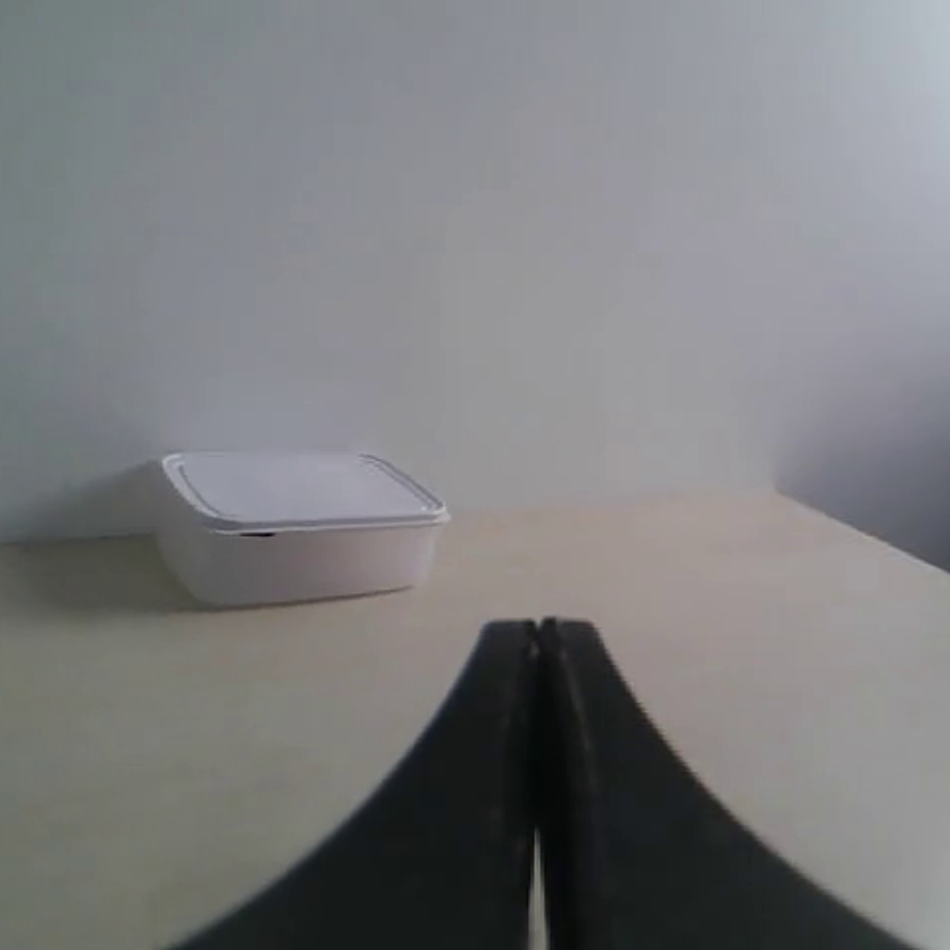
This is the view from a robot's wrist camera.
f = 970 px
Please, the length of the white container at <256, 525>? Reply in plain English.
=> About 7.5 inches, I think.
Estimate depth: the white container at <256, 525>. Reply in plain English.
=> About 24.4 inches from the camera.
